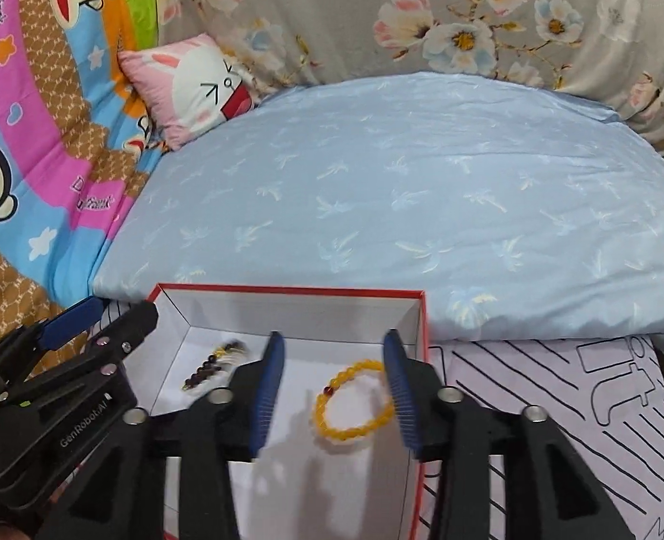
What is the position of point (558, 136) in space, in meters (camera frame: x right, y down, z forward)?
(0.474, -0.279, 0.434)

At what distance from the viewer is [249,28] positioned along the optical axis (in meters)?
0.668

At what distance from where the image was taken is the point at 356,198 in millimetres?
335

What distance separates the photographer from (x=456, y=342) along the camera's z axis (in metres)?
0.222

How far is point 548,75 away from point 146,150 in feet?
3.795

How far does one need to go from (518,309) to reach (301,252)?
0.657ft

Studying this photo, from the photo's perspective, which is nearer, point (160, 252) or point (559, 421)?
point (559, 421)

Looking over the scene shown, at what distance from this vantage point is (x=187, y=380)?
9.21 inches

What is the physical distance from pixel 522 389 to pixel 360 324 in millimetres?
141

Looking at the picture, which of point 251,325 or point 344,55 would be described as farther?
point 344,55

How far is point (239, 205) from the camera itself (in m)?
0.367

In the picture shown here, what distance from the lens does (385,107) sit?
0.592 m

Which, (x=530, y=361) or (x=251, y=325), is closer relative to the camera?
(x=530, y=361)

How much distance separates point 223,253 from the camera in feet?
0.988

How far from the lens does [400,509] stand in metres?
0.141

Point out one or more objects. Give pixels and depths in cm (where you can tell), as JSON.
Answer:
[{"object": "red-edged white box", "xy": [284, 291], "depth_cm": 21.3}, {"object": "yellow beaded bracelet", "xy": [355, 400]}, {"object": "dark beaded bracelet", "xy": [210, 366]}]

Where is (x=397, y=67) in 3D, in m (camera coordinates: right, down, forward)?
(0.198, -0.615, 0.729)

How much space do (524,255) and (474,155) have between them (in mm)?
222
